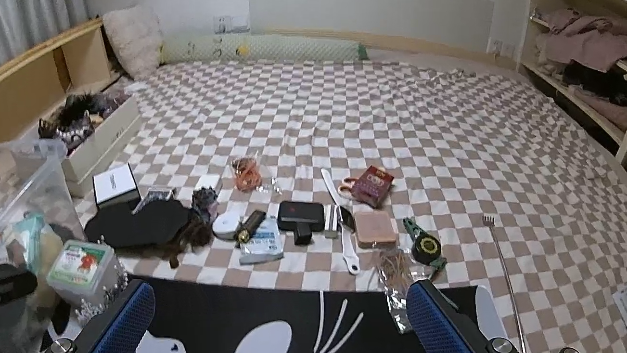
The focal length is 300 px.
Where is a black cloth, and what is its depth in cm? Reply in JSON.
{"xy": [140, 224], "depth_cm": 45.0}
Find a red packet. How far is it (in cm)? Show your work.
Position in the image: (372, 186)
Edge pixels: (357, 179), (388, 195)
Apparent size = √((388 − 357)² + (195 − 179)²) = 35 px
Physical size ≈ 6.3 cm
Depth = focal length × physical size / apparent size = 300 × 6.3 / 35 = 54.0 cm
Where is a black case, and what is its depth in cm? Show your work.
Position in the image: (301, 215)
Edge pixels: (277, 215), (324, 216)
Apparent size = √((324 − 277)² + (216 − 215)²) = 47 px
Physical size ≈ 7.4 cm
Depth = focal length × physical size / apparent size = 300 × 7.4 / 47 = 47.2 cm
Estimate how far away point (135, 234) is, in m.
0.44
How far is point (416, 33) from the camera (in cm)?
107.3
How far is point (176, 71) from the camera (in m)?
1.07
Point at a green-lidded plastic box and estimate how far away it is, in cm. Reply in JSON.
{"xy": [83, 264], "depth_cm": 34.1}
